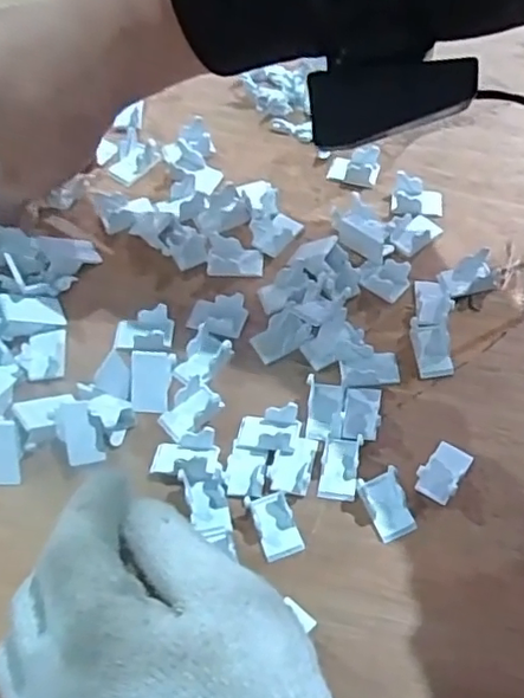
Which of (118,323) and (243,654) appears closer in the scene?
(243,654)

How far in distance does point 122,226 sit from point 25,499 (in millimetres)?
164

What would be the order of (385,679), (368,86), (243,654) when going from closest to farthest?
(243,654) → (385,679) → (368,86)

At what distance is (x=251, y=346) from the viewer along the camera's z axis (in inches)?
14.04

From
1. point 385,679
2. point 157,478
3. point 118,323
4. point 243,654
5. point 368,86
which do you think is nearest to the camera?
point 243,654

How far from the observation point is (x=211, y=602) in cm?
22.0

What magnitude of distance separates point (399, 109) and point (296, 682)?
0.755ft

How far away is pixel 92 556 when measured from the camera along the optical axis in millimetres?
230

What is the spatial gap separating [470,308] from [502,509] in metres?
0.117

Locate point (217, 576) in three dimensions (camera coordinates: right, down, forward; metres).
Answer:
(-0.015, 0.081, 0.229)

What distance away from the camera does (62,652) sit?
0.682 feet

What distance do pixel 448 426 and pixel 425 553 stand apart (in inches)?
2.62

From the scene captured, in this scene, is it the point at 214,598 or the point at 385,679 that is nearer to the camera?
the point at 214,598

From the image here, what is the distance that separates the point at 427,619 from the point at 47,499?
0.599 ft

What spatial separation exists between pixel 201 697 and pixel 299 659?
38mm

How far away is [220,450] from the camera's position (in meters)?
0.320

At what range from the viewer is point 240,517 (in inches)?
12.05

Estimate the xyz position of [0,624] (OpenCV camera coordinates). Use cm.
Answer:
(-11.0, 12.0, 28.9)

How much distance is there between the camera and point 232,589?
22.4 centimetres

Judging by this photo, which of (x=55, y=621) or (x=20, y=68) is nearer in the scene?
(x=55, y=621)

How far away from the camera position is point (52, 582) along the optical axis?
8.87 inches

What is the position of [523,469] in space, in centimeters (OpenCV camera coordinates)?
(12.8, 5.9, 30.4)

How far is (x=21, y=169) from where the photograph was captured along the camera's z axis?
331 mm
